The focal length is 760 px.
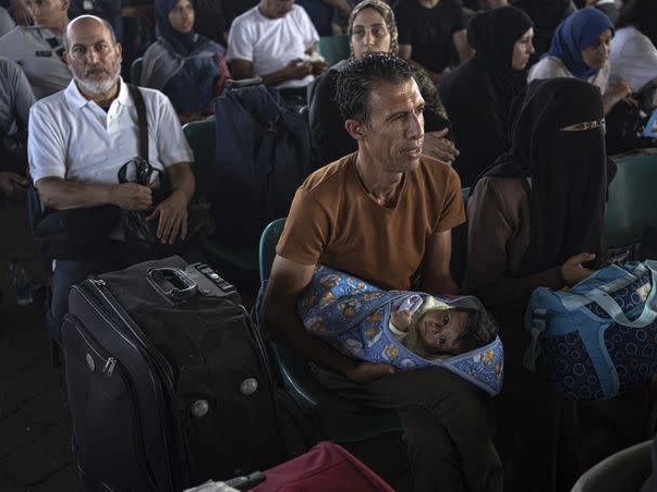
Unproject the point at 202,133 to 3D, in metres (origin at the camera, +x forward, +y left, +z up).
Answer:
(3.31, 0.54, 0.49)

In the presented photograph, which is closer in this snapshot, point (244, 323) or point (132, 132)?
point (244, 323)

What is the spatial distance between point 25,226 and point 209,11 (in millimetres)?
1862

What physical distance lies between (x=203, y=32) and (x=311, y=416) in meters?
3.74

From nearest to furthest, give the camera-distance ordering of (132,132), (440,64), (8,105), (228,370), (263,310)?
(228,370), (263,310), (132,132), (8,105), (440,64)

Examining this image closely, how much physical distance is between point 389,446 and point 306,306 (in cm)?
90

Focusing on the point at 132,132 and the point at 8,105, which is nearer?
the point at 132,132

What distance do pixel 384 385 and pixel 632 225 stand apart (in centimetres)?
125

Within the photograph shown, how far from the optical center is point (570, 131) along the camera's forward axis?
88.5 inches

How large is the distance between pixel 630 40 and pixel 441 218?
2472 mm

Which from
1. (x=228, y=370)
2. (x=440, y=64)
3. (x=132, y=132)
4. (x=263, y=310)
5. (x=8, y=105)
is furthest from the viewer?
(x=440, y=64)

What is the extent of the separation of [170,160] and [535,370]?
1.73 m

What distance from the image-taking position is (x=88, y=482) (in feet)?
6.44

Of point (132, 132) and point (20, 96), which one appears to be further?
point (20, 96)

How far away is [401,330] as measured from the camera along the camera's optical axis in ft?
6.26

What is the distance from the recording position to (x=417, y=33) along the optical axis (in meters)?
5.08

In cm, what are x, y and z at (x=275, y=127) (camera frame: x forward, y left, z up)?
(307, 21, 47)

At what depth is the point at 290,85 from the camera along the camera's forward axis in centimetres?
479

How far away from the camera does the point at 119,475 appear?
6.05 feet

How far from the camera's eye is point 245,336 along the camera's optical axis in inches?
69.0

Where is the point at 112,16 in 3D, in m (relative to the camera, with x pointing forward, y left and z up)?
(5.04, 1.41, 1.50)

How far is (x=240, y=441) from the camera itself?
178cm

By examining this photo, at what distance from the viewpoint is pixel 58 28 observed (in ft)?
13.7
